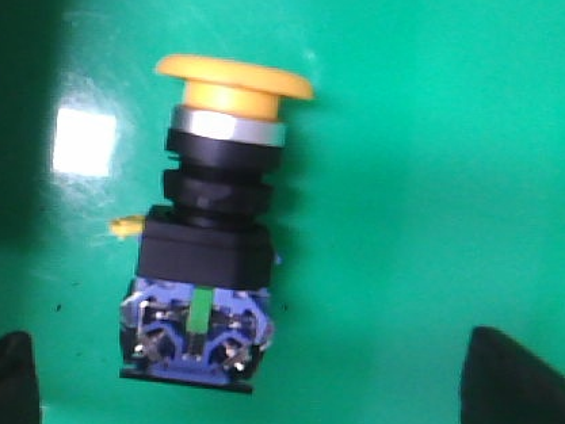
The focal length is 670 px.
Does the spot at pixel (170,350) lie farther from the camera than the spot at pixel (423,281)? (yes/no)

no

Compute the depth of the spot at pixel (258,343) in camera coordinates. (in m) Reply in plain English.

Depth: 0.165 m.

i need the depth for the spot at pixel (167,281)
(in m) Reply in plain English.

About 0.160 m.

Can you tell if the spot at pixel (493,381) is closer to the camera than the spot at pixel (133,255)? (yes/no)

yes

